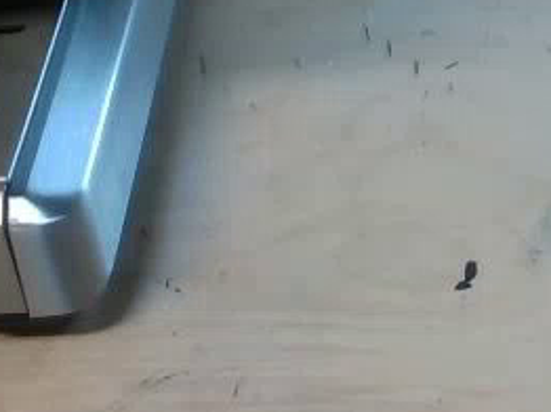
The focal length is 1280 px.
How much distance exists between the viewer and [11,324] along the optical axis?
17.93 inches

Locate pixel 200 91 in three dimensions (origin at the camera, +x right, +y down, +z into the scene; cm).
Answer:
(-3.0, -4.6, 52.5)

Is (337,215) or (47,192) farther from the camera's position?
(337,215)

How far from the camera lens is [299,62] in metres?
0.53

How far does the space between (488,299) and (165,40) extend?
176mm

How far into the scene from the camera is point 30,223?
0.41 m

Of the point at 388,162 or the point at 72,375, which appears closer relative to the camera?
the point at 72,375

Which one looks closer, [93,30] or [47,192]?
[47,192]

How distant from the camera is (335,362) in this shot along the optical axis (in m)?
0.42

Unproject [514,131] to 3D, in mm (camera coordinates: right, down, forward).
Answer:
(89, -28, 476)

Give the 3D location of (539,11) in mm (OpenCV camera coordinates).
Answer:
(107, -79, 521)

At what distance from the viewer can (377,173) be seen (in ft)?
1.56

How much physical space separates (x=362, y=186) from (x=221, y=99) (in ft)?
0.26

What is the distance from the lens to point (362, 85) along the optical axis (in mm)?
509

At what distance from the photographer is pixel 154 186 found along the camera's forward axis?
49.1 cm

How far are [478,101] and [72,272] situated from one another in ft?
0.56

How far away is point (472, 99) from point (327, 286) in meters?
0.10

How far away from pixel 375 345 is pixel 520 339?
4.7 centimetres

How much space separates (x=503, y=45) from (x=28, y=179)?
0.20 metres

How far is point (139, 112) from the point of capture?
0.48 m

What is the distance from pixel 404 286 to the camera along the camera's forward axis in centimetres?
43.4
